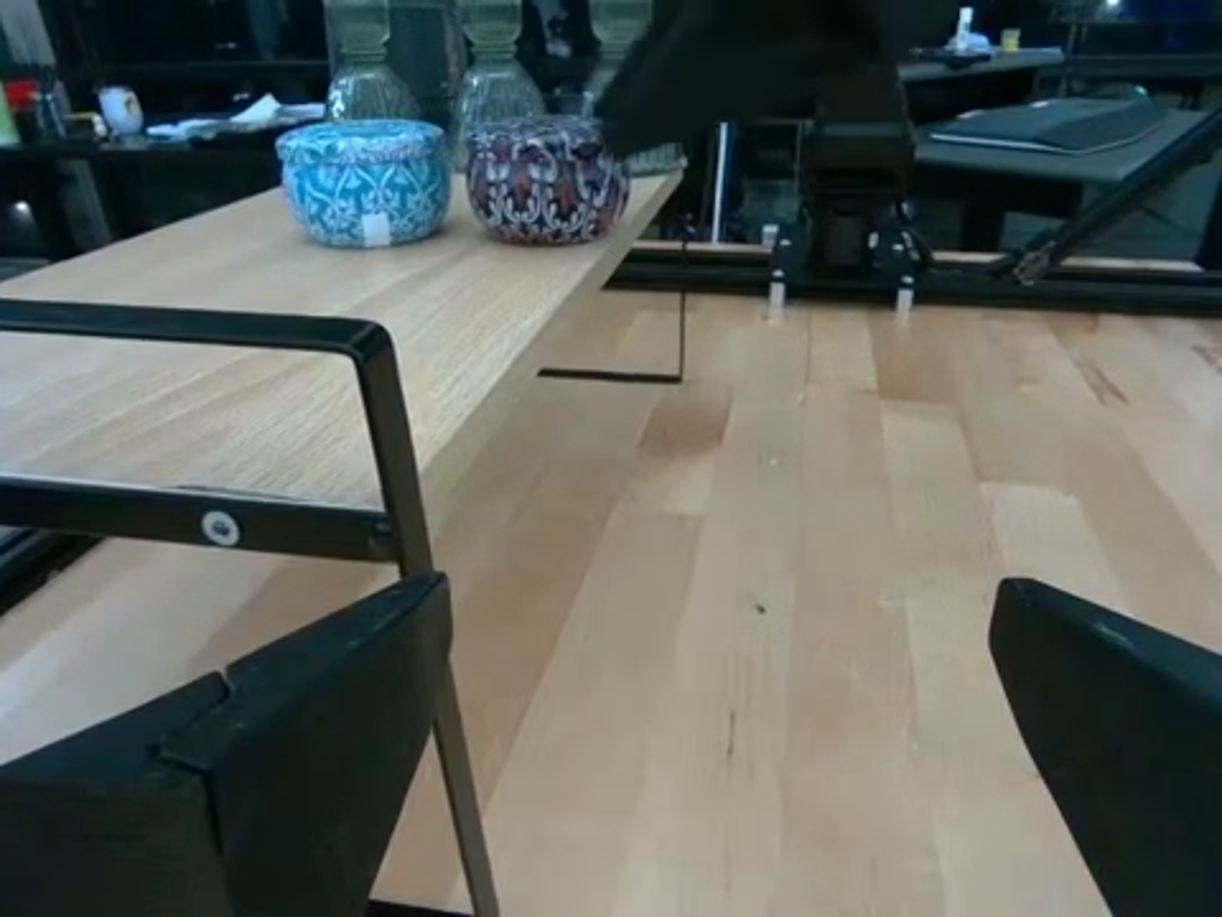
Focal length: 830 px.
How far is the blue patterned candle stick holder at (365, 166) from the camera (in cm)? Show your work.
True span ≈ 6.6 cm
Edge pixels: (283, 183), (449, 183)
Span in pixels = 449 - 283 = 166 px
Depth = focal length * true span / span in pixels = 830 * 6.6 / 166 = 33.0 cm
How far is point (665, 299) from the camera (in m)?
0.738
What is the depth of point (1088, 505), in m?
0.432
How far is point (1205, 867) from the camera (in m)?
0.071
